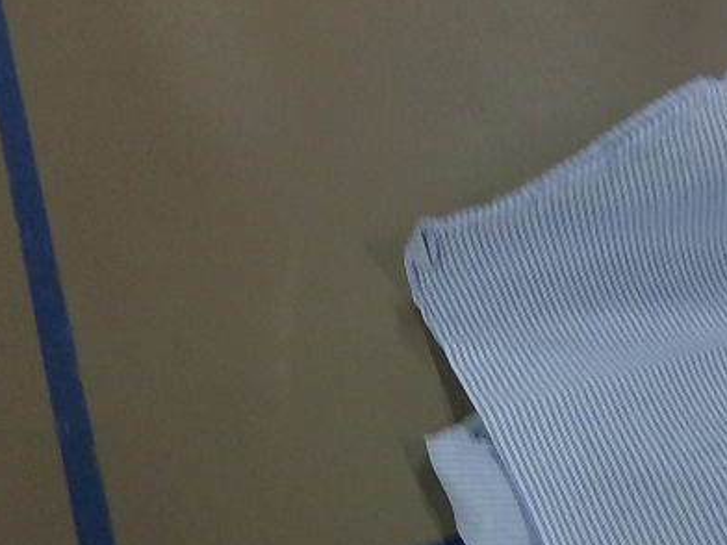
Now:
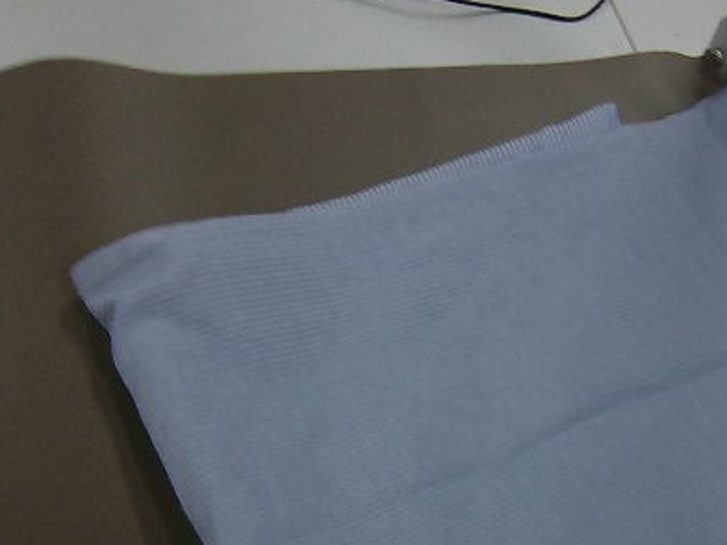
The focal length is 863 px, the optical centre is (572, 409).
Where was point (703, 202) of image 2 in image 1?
out of view
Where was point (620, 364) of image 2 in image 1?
out of view
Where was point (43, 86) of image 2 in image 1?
out of view
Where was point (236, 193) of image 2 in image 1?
out of view
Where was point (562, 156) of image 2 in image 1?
out of view
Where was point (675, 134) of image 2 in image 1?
out of view
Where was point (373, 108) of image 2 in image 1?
out of view
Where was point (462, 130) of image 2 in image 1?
out of view
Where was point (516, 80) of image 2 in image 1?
out of view
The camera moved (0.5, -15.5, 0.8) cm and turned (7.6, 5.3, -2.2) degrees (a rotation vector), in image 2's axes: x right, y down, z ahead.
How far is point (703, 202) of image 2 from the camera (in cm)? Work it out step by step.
In image 1: out of view, so can't triangulate
Depth by eye ≈ 43.2 cm
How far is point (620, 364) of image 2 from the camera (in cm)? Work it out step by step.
In image 1: out of view, so can't triangulate
Depth by eye ≈ 37.1 cm
